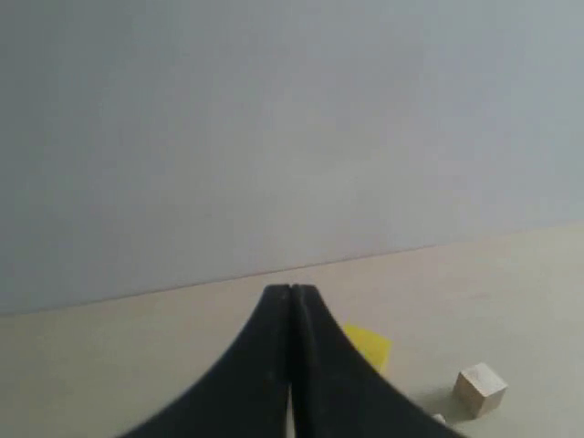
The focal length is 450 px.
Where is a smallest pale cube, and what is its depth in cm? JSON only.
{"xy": [481, 390], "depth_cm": 52.5}
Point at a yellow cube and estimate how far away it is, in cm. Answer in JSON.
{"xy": [370, 347], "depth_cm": 53.9}
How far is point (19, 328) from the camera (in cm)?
60.8
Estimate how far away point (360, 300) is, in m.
0.698
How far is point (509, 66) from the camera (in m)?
0.679
